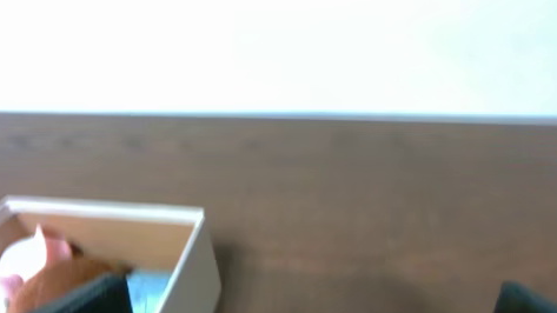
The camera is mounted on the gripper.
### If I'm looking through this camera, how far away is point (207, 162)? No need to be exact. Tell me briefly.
0.57 m.

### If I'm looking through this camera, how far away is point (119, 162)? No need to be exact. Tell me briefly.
0.58 m.

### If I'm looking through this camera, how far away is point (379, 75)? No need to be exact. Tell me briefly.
0.61 m.

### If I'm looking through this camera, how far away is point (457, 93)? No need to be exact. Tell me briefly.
0.61 m.

